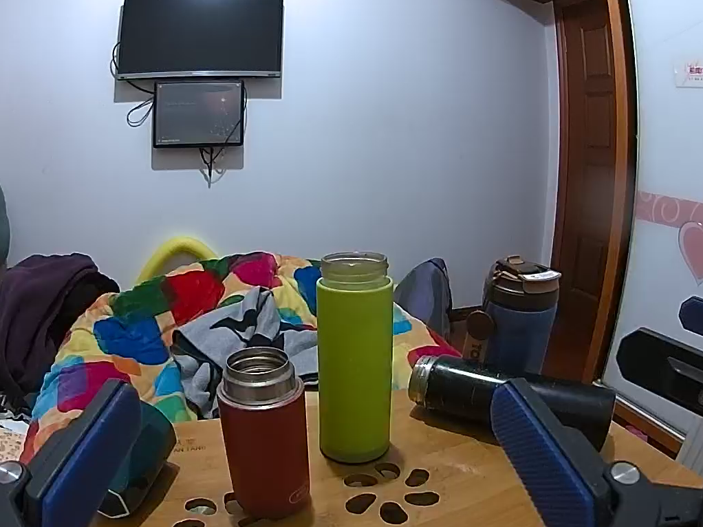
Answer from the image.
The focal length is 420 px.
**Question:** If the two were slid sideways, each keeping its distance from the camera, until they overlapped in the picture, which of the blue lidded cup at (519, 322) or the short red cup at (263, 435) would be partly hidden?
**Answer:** the blue lidded cup

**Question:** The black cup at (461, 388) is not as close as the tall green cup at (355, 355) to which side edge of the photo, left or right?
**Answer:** left

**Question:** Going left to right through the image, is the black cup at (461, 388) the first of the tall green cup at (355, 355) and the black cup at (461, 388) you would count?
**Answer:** no

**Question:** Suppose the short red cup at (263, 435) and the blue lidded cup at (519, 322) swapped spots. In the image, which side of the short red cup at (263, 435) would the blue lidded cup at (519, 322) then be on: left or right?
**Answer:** left

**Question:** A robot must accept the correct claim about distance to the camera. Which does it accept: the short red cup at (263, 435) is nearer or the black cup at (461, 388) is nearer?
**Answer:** the short red cup is nearer

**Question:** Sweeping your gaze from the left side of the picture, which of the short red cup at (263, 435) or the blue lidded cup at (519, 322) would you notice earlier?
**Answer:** the short red cup

